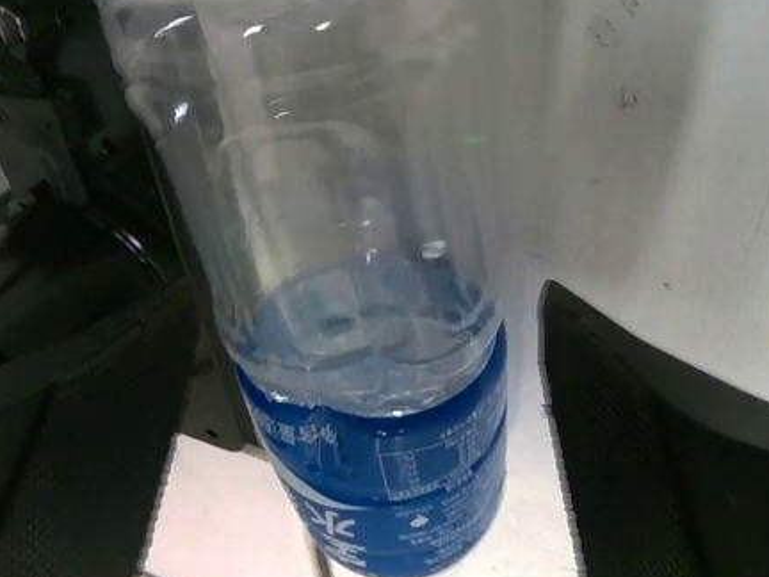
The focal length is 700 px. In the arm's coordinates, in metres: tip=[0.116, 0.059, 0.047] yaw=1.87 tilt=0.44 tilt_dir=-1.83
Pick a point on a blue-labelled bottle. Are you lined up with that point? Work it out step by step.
Blue-labelled bottle: pixel (307, 57)
Where the gripper would land: (387, 258)
Gap right in the picture ≈ -0.023 m
Gap up in the picture ≈ 0.040 m
Picture right, in the arm's axes = (cos(yaw), sin(yaw)) = (cos(1.87), sin(1.87)) = (-0.295, 0.956)
Picture up, in the arm's axes = (-sin(yaw), cos(yaw)) = (-0.956, -0.295)
Move = gap right * picture right + gap up * picture up = -0.023 * (-0.295, 0.956) + 0.040 * (-0.956, -0.295) = (-0.031, -0.034) m
Goal = tip + move = (0.116, 0.059) + (-0.031, -0.034) = (0.085, 0.025) m
Length of the move = sqrt((-0.031)^2 + (-0.034)^2) = 0.046 m
Lined up (within 0.02 m)? 0.046 >= 0.02, so no
